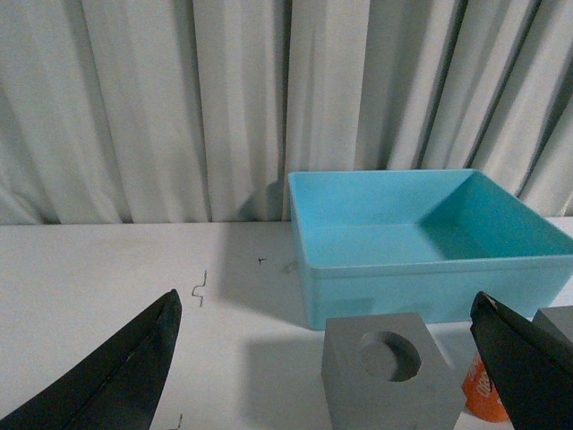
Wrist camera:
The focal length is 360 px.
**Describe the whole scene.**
An open turquoise bin sits on a pale surface in front of a light grey curtain. In front of it are a grey cube with a round recess, a partly hidden orange object and another grey block cut off at the right edge. Two black gripper fingers reach in from the lower left and lower right.

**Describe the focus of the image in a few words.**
Mostly sharp throughout

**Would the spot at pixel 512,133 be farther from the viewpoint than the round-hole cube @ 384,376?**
Yes.

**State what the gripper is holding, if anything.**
Nothing, it appears empty

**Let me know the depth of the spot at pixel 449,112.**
54.2 cm.

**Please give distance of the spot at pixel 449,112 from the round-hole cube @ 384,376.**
42.1 cm.

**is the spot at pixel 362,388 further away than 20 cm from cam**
Yes.

